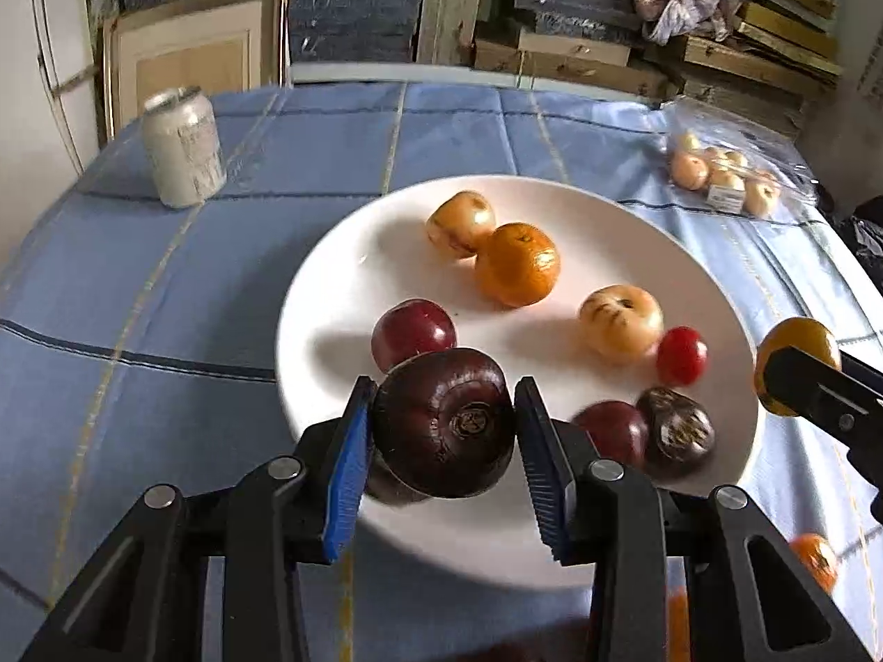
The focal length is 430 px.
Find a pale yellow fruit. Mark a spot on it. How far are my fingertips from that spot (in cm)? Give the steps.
Where the fingertips would meet: at (446, 391), depth: about 13.1 cm
Pale yellow fruit: at (461, 225), depth: about 23.8 cm
Forward = object depth - fingertip depth = 23.8 - 13.1 = 10.7 cm
Right of the fingertips: about 0.8 cm
Down from the fingertips: about -6.5 cm
Straight-line distance = sqrt(forward^2 + right^2 + down^2) = sqrt(10.7^2 + 0.8^2 + (-6.5)^2) = 12.5 cm
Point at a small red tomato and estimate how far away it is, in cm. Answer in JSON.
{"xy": [680, 356], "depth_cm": 19.6}
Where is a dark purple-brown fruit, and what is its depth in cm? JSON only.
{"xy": [443, 422], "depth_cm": 10.4}
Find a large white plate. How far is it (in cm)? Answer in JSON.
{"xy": [334, 294], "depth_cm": 22.5}
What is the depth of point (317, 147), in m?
0.376
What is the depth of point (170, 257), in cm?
26.2
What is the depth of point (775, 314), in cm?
26.6
